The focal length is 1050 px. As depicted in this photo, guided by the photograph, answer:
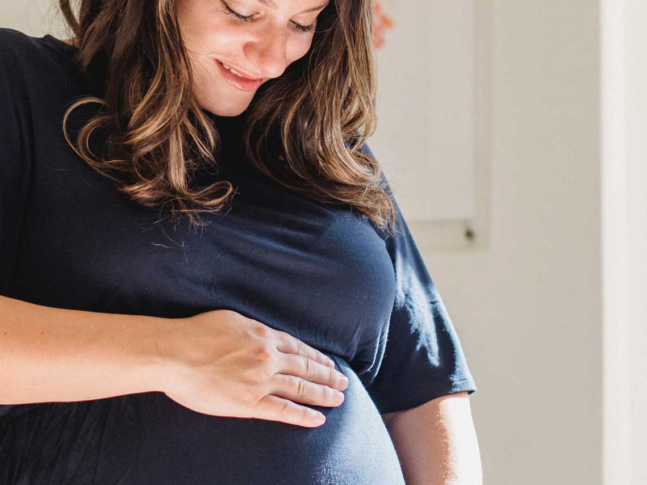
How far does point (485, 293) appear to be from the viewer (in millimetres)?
2130

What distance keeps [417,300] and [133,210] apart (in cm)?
39

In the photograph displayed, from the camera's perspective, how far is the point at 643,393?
2.12 metres

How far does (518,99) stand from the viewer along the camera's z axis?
2.16m

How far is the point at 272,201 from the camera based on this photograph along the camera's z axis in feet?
3.47

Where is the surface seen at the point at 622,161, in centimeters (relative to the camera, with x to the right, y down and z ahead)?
(60, -16, 218)

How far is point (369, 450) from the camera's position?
3.32 ft

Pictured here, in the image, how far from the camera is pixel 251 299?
0.96 m

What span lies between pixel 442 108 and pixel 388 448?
127 centimetres

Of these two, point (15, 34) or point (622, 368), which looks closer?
point (15, 34)

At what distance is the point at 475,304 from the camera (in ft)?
6.99

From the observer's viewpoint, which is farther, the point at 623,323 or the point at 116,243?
the point at 623,323

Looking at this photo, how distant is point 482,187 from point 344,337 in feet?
3.93

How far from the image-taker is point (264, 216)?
1.02 m

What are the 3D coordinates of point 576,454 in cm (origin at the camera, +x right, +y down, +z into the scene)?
(48, 40, 202)

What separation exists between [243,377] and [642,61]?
160 cm

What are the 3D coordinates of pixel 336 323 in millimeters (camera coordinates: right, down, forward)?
(12, 79, 1021)

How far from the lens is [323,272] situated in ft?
3.31

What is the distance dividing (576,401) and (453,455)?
97 centimetres

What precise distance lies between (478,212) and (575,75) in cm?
33

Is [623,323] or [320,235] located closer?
[320,235]
